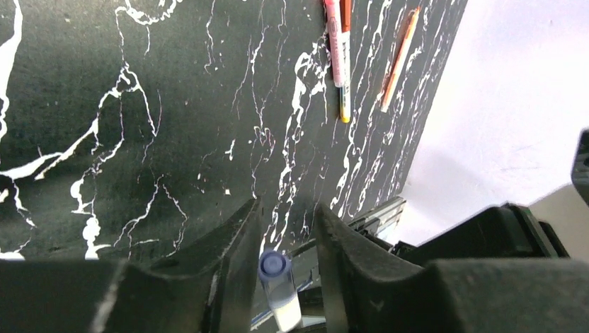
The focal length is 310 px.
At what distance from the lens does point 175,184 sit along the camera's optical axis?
0.643 feet

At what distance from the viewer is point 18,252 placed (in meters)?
0.137

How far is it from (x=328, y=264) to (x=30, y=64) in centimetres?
13.9

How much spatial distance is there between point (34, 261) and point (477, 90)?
79.5 cm

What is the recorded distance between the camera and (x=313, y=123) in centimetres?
30.8

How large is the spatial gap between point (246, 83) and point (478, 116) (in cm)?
64.3

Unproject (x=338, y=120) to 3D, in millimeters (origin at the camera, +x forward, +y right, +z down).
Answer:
(349, 49, -52)

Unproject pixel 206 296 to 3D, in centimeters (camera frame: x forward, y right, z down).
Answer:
(6.4, -1.9, 2.8)

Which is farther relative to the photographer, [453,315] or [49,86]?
[49,86]

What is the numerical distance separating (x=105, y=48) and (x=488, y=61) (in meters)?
0.748

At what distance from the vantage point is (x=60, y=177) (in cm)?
14.0

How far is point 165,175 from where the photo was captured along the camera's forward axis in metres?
0.187

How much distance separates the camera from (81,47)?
13.0 cm

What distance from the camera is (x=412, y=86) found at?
20.93 inches

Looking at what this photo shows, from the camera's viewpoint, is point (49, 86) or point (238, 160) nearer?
point (49, 86)

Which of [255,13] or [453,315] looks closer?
[453,315]

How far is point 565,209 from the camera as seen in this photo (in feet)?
0.441

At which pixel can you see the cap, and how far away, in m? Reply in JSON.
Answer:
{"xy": [274, 266], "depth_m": 0.115}
